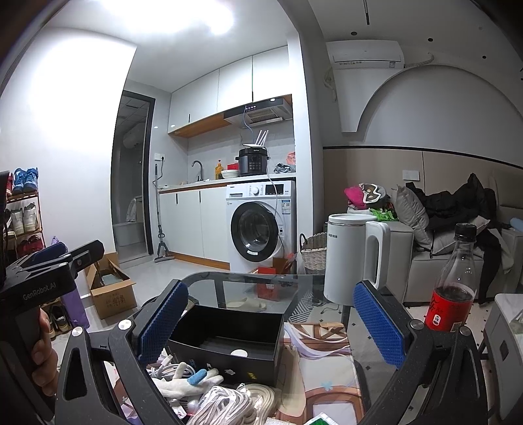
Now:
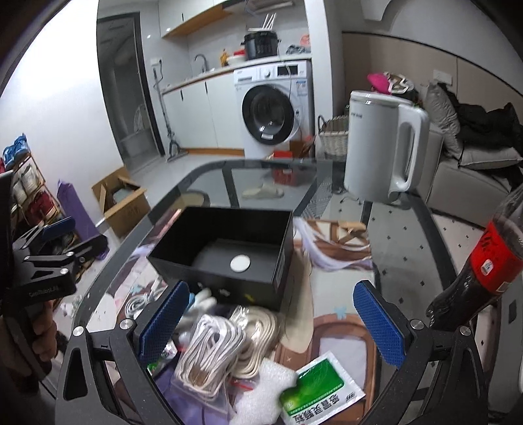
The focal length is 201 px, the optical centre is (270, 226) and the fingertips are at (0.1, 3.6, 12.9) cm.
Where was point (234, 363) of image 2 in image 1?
[241, 423]
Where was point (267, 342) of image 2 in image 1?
[268, 408]
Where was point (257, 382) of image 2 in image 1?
out of view
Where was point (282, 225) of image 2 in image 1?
[274, 325]
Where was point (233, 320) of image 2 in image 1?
[239, 390]
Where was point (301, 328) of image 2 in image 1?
[295, 399]
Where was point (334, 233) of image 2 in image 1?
[317, 332]
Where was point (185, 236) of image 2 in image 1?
[191, 329]
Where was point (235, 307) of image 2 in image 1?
[238, 385]
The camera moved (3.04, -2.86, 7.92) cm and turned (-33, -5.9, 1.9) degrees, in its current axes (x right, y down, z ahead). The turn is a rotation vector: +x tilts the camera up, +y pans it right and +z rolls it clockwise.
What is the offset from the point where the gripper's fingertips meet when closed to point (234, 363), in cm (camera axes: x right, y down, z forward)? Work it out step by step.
Same point in image 1: (241, 423)
Lens distortion: too large to triangulate
Depth ≈ 17.6 cm
Right of the camera ≈ -3.9 cm
Down from the camera ≈ 14.6 cm
Offset = (right, down, depth) - fingertips = (-3.9, 14.6, 17.6) - (0.1, 3.6, 12.9) = (-4.0, 11.0, 4.7) cm
Would the fingertips close on that exact spot? no
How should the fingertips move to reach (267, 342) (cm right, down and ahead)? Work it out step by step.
Same point in image 1: (268, 408)
Lens distortion: too large to triangulate
Depth ≈ 20.1 cm
Right of the camera ≈ -0.4 cm
Down from the camera ≈ 13.1 cm
Offset = (right, down, depth) - fingertips = (-0.4, 13.1, 20.1) - (0.1, 3.6, 12.9) = (-0.5, 9.5, 7.2) cm
Would the fingertips close on that exact spot? no
